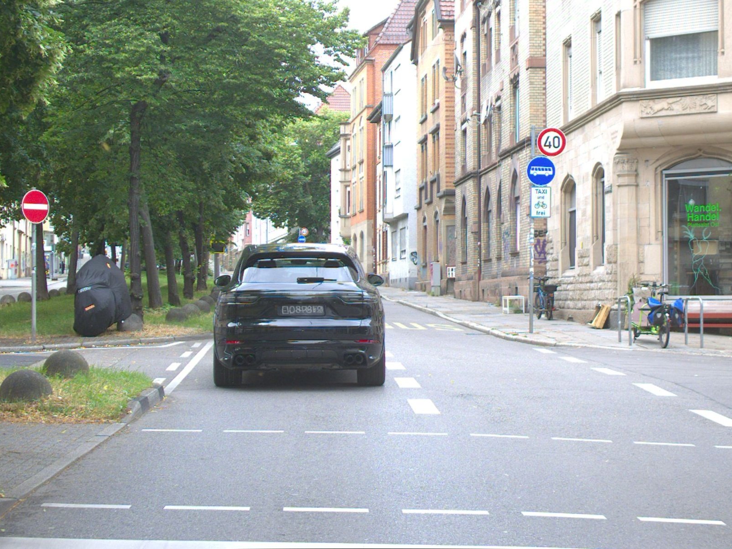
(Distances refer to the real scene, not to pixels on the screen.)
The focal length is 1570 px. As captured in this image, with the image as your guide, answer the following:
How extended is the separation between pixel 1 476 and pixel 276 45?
62.8 ft

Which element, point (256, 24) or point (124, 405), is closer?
point (124, 405)

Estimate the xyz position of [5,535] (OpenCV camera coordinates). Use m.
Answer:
(-1.88, 1.35, 8.17)

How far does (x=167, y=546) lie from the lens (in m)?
8.19

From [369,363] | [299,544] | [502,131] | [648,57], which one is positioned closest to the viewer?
[299,544]

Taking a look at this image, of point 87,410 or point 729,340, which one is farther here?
point 729,340

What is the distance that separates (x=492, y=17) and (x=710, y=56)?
25.0 metres

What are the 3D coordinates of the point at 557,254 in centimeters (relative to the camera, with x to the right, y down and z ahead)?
(545, -58, 4472)

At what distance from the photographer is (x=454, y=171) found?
6598cm

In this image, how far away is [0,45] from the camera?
14412mm

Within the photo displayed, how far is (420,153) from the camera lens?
7817 cm

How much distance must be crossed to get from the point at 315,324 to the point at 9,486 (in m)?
7.23

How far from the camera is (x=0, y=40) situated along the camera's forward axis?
1353 cm

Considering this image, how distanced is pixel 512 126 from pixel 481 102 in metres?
5.53

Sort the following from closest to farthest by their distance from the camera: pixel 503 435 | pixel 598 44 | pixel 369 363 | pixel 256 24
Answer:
pixel 503 435 < pixel 369 363 < pixel 256 24 < pixel 598 44

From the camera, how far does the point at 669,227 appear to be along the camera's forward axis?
33.0 metres

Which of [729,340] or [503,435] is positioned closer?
[503,435]

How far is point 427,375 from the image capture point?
2011 centimetres

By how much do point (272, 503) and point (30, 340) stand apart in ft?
62.7

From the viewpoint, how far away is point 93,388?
1471cm

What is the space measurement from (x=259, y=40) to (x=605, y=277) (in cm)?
1071

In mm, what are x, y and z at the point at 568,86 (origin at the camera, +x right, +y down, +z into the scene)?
(5255, -4822, 40549)

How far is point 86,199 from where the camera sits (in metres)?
42.9
